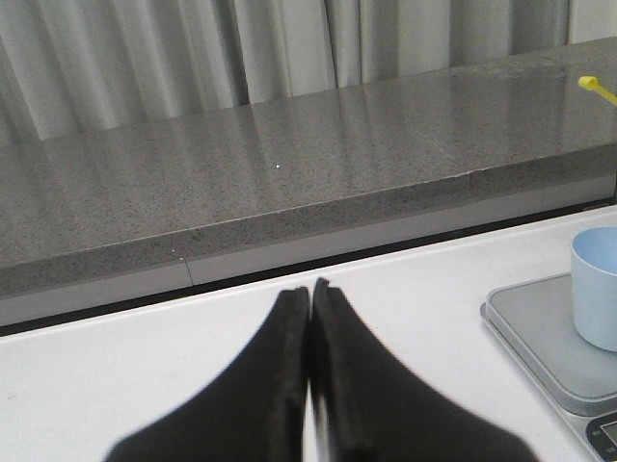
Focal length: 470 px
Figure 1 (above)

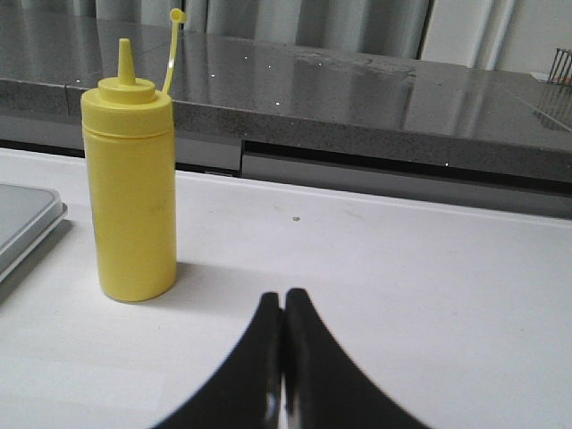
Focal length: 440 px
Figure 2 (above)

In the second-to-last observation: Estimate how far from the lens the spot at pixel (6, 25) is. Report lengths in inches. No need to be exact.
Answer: around 39 inches
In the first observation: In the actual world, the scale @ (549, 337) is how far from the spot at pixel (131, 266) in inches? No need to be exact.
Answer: around 18 inches
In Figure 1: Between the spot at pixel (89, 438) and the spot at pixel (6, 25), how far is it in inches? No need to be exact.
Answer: around 36 inches
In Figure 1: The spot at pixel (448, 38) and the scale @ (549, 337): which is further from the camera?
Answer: the spot at pixel (448, 38)
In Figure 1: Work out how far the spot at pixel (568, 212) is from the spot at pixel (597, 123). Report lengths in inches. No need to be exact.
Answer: around 5 inches
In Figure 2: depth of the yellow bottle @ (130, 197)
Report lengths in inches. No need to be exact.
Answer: around 12 inches
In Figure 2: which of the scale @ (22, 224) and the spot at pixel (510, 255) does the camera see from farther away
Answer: the spot at pixel (510, 255)
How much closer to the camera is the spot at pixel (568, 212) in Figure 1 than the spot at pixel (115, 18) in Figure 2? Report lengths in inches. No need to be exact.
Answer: 18 inches
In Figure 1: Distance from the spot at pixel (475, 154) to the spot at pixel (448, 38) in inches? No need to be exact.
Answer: around 25 inches
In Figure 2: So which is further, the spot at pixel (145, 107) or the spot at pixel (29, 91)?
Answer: the spot at pixel (29, 91)
